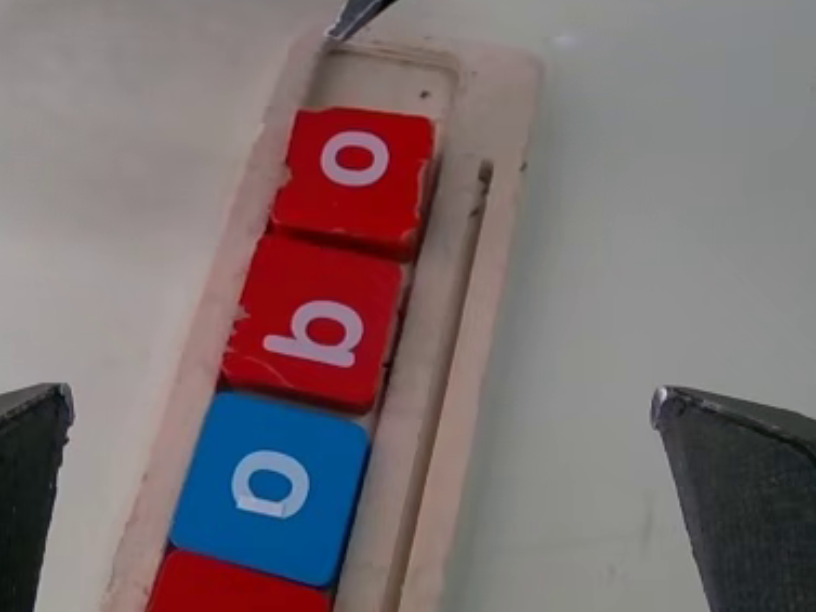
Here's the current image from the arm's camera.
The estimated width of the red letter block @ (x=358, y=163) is 3.0 cm.
